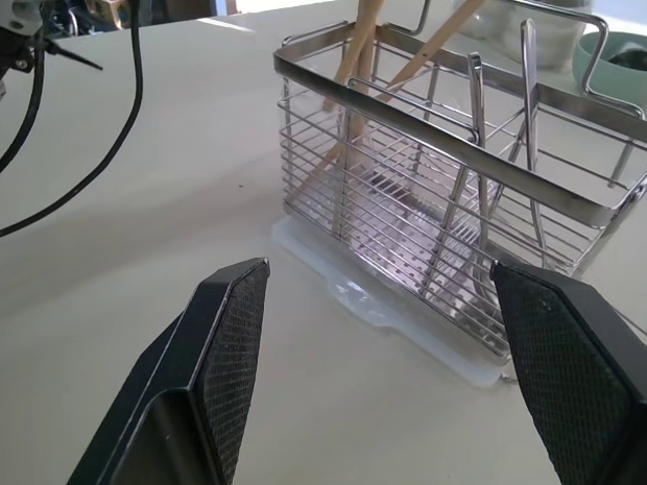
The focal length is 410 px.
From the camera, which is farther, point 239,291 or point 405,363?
point 405,363

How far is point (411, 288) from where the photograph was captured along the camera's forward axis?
277 mm

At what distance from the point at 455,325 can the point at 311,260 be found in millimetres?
109

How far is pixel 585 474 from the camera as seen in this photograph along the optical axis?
64 millimetres

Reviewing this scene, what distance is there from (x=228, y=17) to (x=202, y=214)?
48.3cm

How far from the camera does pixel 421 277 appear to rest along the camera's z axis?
0.926 ft

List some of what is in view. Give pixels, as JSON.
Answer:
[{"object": "clear plastic tray", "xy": [390, 313]}]

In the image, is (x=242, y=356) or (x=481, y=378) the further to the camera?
(x=481, y=378)

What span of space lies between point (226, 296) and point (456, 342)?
0.22 meters

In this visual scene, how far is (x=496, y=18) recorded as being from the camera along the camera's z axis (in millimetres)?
572

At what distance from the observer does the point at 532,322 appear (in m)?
0.08

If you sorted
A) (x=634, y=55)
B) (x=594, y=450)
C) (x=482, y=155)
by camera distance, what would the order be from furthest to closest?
1. (x=634, y=55)
2. (x=482, y=155)
3. (x=594, y=450)

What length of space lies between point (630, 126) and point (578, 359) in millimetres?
202

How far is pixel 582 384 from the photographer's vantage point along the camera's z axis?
0.07m

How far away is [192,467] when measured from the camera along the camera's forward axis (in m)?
0.06

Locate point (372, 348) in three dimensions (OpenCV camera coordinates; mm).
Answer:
(30, 67, 259)

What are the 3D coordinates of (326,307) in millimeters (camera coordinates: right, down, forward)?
(2, 44, 279)

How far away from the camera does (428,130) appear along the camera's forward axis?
188mm
